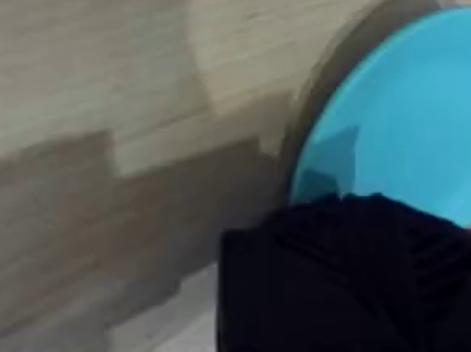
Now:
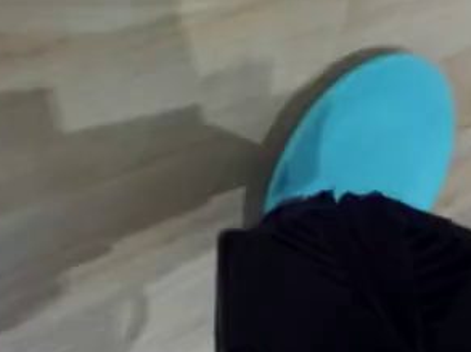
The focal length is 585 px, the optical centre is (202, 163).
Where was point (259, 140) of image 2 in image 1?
[295, 96]
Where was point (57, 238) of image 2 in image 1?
[66, 216]
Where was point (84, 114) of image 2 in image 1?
[102, 55]
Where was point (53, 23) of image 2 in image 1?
out of view
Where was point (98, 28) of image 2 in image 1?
out of view
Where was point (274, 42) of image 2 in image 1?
out of view
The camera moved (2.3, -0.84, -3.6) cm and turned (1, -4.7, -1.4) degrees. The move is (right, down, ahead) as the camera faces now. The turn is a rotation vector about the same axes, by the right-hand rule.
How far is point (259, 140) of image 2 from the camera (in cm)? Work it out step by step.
Same point in image 1: (295, 96)
Lens distortion: small
Corrected for the turn = (295, 96) rotated by (-1, 4.7, 1.4) degrees = (346, 108)
Shift in x = 346 - 259 = 87 px
Pixels from centre = 346 - 202 = 144 px
Depth = (focal length × move right - pixels from centre × move ahead) / shift = (585 × 2.3 - 144 × (-3.6)) / 87 = (1345.5 - (-518.4)) / 87 = 1863.9 / 87 = 21.4 cm
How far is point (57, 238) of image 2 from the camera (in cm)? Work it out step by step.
Same point in image 1: (66, 216)
Lens distortion: small
Corrected for the turn = (66, 216) rotated by (-1, 4.7, 1.4) degrees = (114, 223)
Shift in x = 114 - 57 = 57 px
Pixels from centre = 114 - 202 = -88 px
Depth = (focal length × move right - pixels from centre × move ahead) / shift = (585 × 2.3 - (-88) × (-3.6)) / 57 = (1345.5 - 316.8) / 57 = 1028.7 / 57 = 18.0 cm
